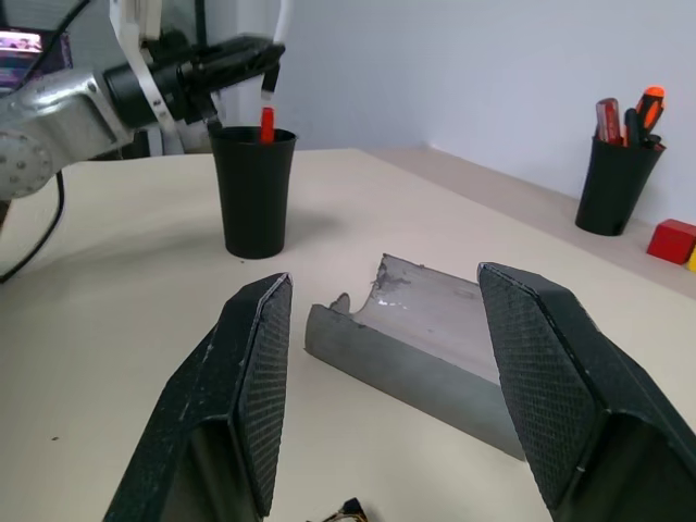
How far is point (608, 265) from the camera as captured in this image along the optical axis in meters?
0.475

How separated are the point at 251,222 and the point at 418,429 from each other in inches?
9.36

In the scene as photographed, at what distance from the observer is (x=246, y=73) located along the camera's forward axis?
332mm

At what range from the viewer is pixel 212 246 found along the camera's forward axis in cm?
43.5

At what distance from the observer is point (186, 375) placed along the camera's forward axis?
0.216ft

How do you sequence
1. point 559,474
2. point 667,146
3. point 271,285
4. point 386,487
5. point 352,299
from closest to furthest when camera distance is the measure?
1. point 559,474
2. point 271,285
3. point 386,487
4. point 352,299
5. point 667,146

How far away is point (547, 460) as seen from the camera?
7.0 centimetres

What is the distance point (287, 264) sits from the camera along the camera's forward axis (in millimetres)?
414

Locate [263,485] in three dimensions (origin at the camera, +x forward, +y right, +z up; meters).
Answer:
(0.069, -0.013, -0.037)

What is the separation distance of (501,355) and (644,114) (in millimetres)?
567

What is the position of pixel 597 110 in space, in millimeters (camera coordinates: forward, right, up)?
(525, 313, 182)

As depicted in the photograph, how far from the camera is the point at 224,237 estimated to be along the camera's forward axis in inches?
16.81

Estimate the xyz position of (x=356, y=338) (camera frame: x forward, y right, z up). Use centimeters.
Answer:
(27.0, 0.8, -5.0)

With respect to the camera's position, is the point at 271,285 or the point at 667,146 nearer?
the point at 271,285

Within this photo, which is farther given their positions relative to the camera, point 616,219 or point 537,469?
point 616,219

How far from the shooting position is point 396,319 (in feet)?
1.122

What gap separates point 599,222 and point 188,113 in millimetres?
511

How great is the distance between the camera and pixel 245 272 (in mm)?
395

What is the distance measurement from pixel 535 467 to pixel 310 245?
1.280ft

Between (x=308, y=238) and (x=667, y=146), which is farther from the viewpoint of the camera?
(x=667, y=146)

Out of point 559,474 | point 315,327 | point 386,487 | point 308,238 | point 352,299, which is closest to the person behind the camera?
point 559,474

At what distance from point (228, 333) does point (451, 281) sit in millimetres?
277
